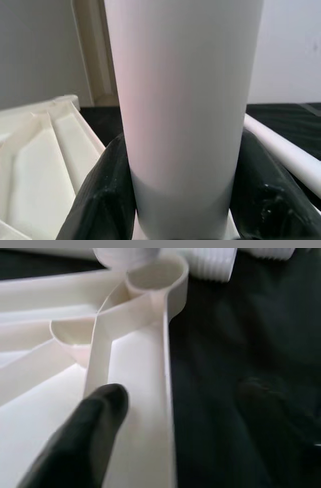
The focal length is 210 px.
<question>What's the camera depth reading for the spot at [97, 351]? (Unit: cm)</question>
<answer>14.9cm</answer>
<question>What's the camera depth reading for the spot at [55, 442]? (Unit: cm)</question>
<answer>5.8cm</answer>
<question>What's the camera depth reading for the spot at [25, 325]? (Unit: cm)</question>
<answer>16.5cm</answer>
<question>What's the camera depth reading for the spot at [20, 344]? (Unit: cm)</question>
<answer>17.9cm</answer>
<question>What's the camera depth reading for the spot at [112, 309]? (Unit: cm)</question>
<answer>16.3cm</answer>
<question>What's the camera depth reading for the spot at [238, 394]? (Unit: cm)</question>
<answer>9.8cm</answer>
